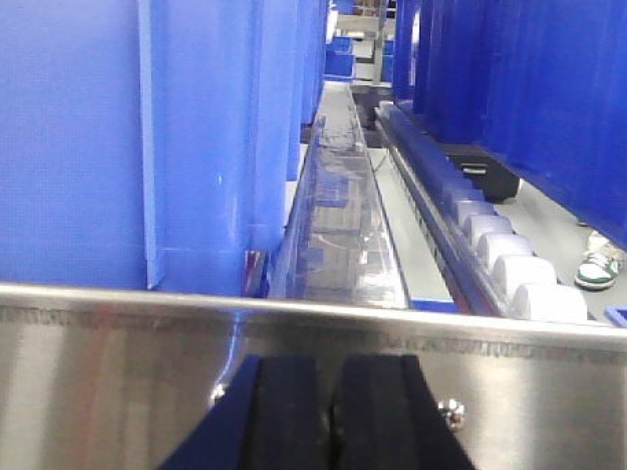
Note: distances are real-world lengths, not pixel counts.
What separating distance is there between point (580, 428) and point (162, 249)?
14.1 centimetres

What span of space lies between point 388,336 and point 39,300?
0.10 meters

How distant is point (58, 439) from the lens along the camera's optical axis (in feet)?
0.65

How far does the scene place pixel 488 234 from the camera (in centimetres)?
43.3

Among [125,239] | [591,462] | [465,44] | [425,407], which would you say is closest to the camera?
[425,407]

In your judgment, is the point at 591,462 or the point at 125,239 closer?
the point at 591,462

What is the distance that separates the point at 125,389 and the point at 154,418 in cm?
1.2

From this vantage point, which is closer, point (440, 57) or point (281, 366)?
point (281, 366)

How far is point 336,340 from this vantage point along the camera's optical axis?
0.20 metres

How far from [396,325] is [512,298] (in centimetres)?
16.5

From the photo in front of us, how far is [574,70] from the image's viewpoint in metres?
0.37

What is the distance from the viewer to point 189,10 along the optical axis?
0.671 ft

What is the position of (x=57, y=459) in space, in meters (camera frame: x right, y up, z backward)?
(-0.074, -0.065, -0.201)

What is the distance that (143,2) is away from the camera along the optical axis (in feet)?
0.63

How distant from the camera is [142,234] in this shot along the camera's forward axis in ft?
0.73

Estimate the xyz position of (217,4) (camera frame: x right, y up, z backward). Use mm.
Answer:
(-30, 73, -213)

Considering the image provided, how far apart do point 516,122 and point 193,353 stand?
1.147 feet

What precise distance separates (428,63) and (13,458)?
55.4 centimetres

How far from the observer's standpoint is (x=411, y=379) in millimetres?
101

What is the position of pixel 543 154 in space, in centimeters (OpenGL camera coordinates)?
(14.0, 4.9, -41.1)

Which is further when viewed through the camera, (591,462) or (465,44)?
(465,44)

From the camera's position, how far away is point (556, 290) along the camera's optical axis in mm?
329

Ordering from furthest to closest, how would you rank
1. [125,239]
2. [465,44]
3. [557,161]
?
[465,44] → [557,161] → [125,239]
